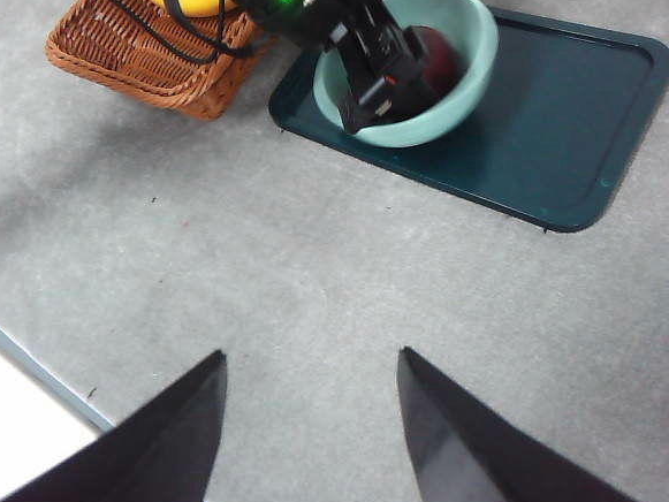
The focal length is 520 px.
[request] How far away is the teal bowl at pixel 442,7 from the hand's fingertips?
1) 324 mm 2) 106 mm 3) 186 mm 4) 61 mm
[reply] 1
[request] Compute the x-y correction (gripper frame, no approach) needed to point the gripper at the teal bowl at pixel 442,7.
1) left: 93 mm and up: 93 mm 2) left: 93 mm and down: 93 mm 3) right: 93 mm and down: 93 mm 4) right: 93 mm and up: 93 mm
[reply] 4
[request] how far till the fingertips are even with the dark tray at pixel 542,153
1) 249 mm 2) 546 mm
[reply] 1
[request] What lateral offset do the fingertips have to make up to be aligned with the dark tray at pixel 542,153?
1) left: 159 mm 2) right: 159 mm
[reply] 2
